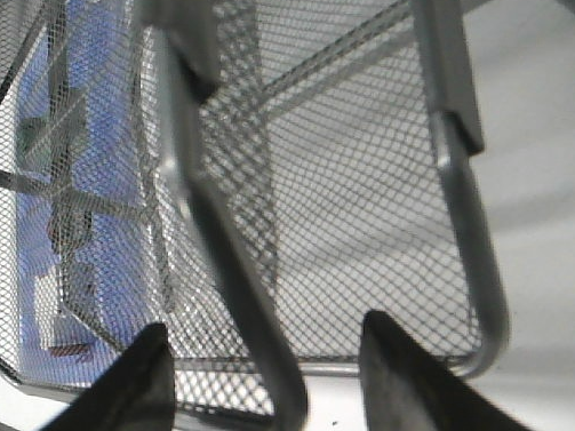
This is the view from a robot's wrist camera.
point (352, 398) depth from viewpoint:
8.2 centimeters
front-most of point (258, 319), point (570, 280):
point (258, 319)
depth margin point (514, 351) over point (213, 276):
10.5 centimeters
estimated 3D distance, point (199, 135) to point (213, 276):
1.9 centimeters
